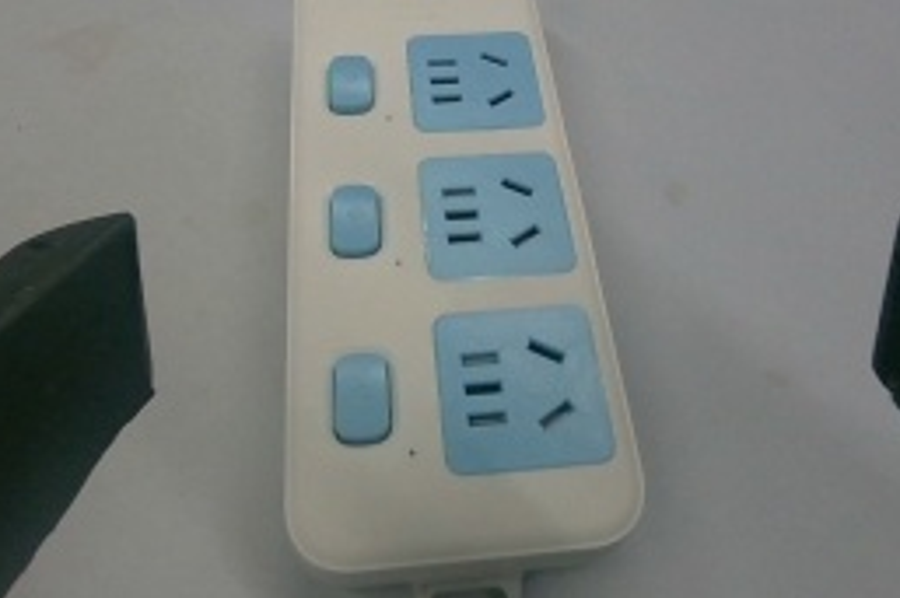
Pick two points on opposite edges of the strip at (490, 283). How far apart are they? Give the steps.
True size ≈ 7.0 cm
Endpoints: (288, 283), (600, 283)
Apparent size = 600 - 288 = 312 px
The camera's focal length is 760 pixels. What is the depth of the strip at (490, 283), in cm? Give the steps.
Depth = focal length × true size / apparent size = 760 × 7.0 / 312 = 17.1 cm
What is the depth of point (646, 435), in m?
0.183
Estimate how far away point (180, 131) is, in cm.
22.7
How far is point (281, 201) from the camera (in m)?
0.215
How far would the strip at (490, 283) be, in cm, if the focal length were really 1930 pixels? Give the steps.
Depth = focal length × true size / apparent size = 1930 × 7.0 / 312 = 43.3 cm
